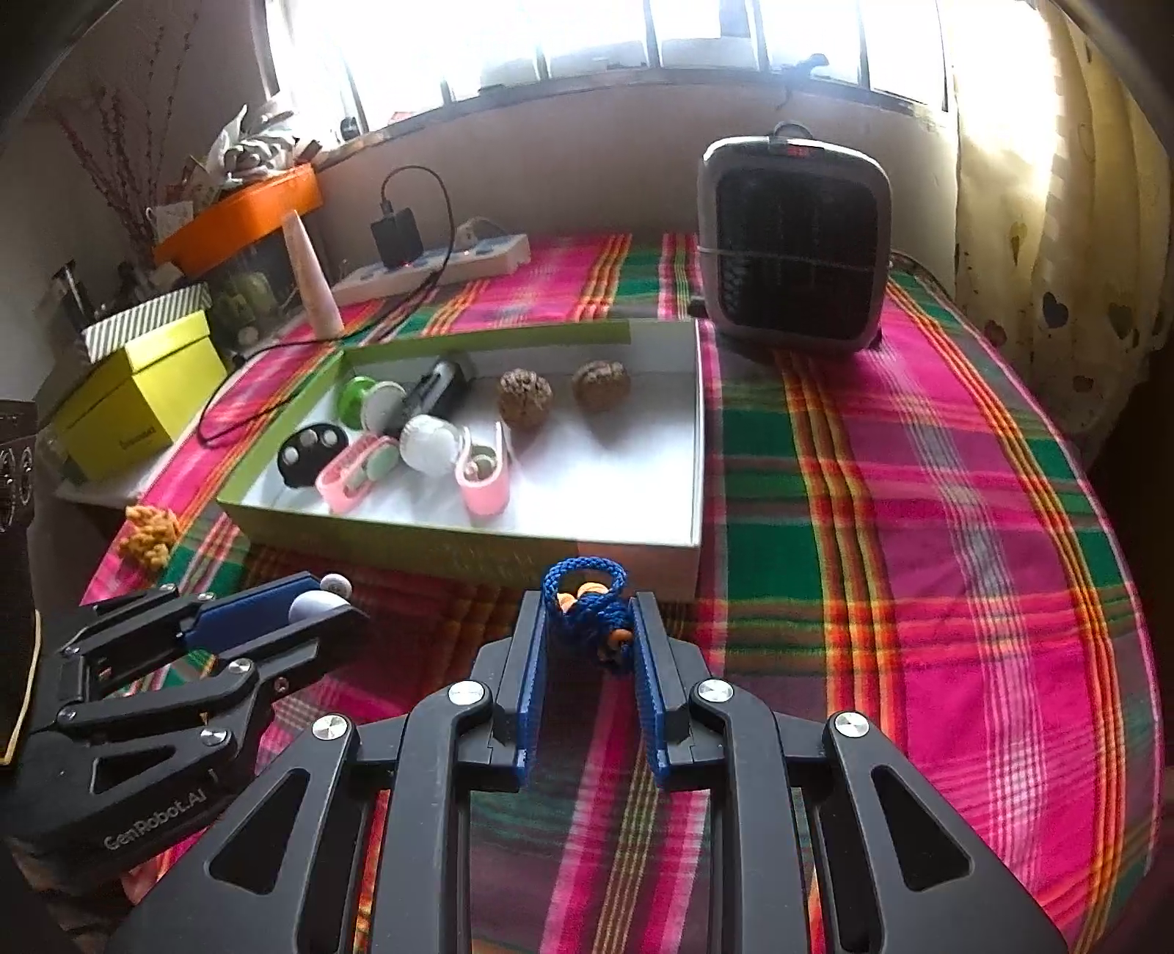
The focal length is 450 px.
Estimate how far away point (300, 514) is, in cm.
16.6
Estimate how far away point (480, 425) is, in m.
0.240
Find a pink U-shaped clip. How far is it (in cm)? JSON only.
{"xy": [483, 468], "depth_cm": 20.3}
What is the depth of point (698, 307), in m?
0.299
